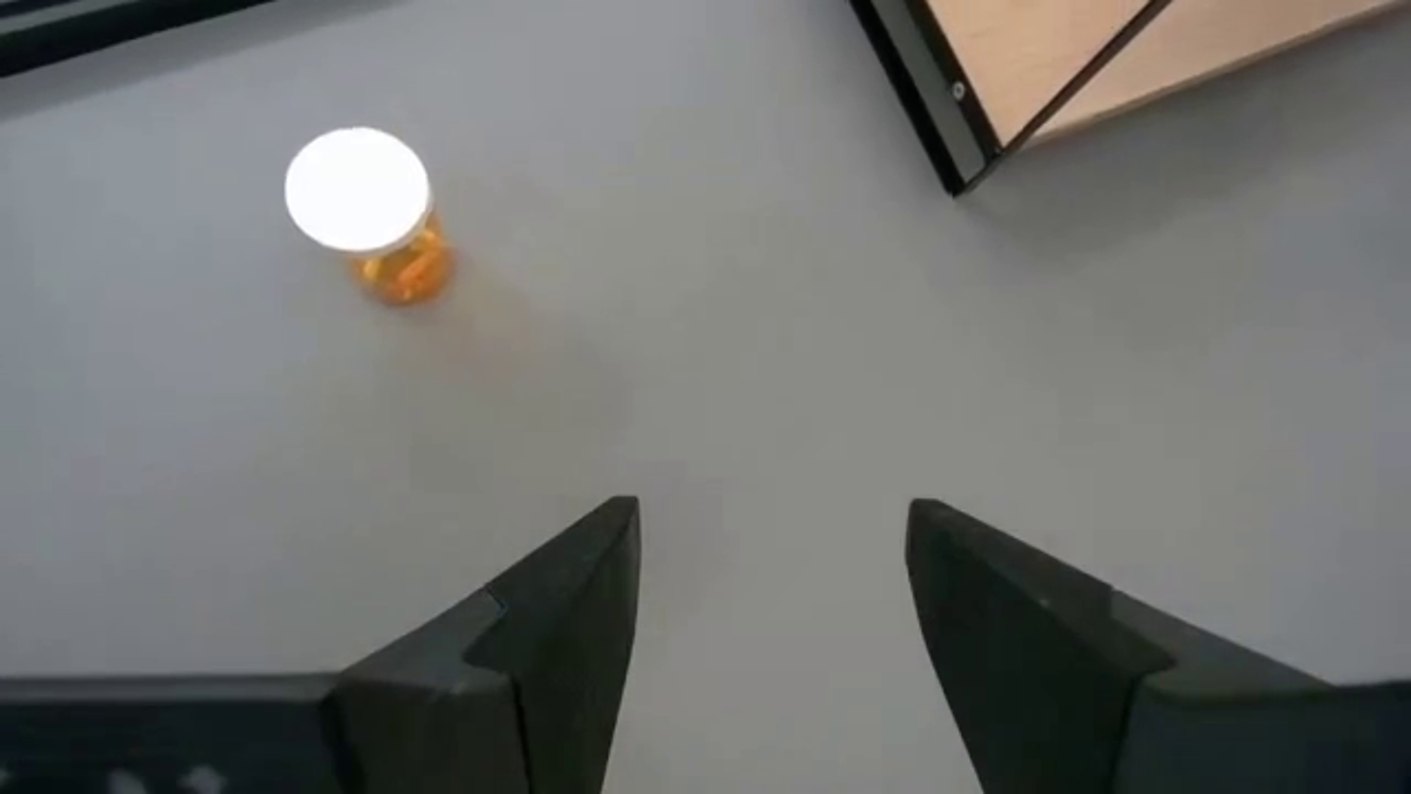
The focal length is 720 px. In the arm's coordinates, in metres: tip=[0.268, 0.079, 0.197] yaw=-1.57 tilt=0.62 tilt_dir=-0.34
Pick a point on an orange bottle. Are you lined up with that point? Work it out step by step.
Orange bottle: at (367, 215)
Where the gripper would land, going straight down: (629, 557)
Gap right in the picture ≈ -0.098 m
Gap up in the picture ≈ 0.110 m
Picture right, in the arm's axes = (cos(yaw), sin(yaw)) = (cos(-1.57), sin(-1.57)) = (0.001, -1.000)
Picture up, in the arm's axes = (-sin(yaw), cos(yaw)) = (1.000, 0.001)
Move = gap right × picture right + gap up × picture up = -0.098 × (0.001, -1.000) + 0.110 × (1.000, 0.001) = (0.110, 0.098) m
Target = tip + move = (0.268, 0.079) + (0.110, 0.098) = (0.378, 0.177) m
Distance to move = √(0.110² + 0.098²) = 0.147 m
Lined up (within 0.02 m)? 0.147 ≥ 0.02, so no
